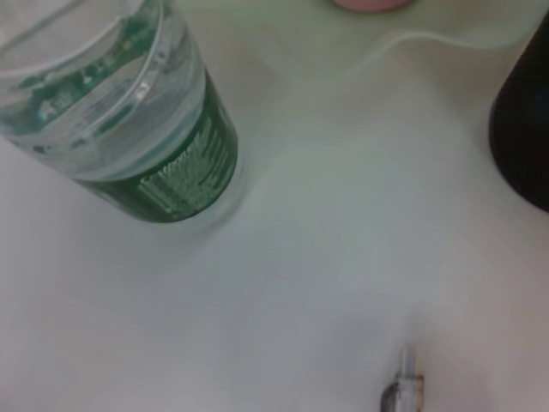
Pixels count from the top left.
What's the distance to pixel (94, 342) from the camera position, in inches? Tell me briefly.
Somewhere near 8.8 inches.

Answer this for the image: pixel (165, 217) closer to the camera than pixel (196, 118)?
No

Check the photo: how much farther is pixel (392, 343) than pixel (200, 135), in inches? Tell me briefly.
About 1.8 inches further away.

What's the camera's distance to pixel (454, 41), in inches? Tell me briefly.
9.7 inches or so.

